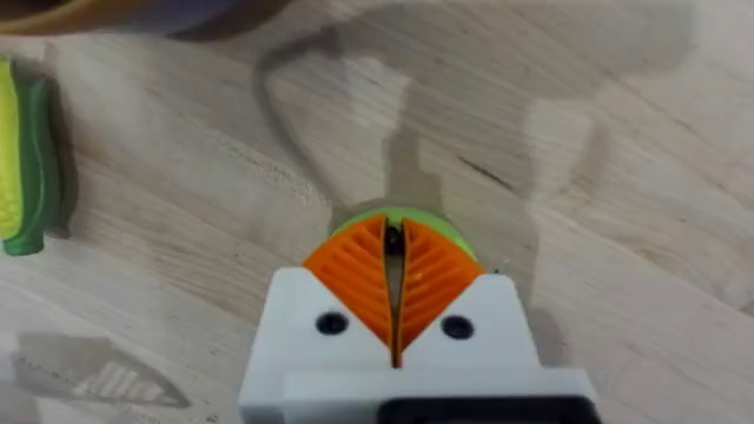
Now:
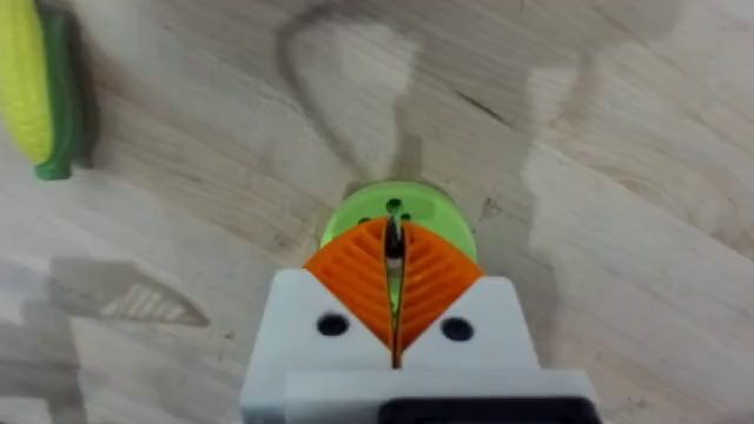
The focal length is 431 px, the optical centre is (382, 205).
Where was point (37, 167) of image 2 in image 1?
[5, 242]
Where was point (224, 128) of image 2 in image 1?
[210, 196]
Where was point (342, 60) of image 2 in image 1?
[337, 126]
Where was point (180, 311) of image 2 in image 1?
[159, 391]
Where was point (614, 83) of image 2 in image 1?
[628, 149]
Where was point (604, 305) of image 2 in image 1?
[627, 386]
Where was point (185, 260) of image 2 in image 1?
[165, 336]
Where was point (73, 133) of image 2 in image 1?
[46, 203]
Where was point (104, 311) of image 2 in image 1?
[74, 391]
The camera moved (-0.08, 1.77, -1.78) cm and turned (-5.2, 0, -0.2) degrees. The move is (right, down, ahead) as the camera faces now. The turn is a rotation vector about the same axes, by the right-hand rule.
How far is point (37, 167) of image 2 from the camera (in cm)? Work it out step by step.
Match in image 1: (5, 242)
Lens distortion: small
Without the rotation = (5, 242) rotated by (5.2, 0, 0.2) degrees = (6, 201)
Disparity in y = 201 - 167 = 34 px
Pixels from centre = 201 - 205 = -4 px
Depth = (focal length × move down - pixels from centre × move ahead) / disparity = (431 × 1.77 - (-4) × (-1.78)) / 34 = (762.87 - 7.12) / 34 = 755.75 / 34 = 22.2 cm
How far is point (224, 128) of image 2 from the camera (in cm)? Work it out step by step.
Match in image 1: (210, 196)
Lens distortion: small
Without the rotation = (210, 196) rotated by (5.2, 0, 0.2) degrees = (209, 156)
Disparity in y = 156 - 128 = 28 px
Pixels from centre = 156 - 205 = -49 px
Depth = (focal length × move down - pixels from centre × move ahead) / disparity = (431 × 1.77 - (-49) × (-1.78)) / 28 = (762.87 - 87.22) / 28 = 675.65 / 28 = 24.1 cm
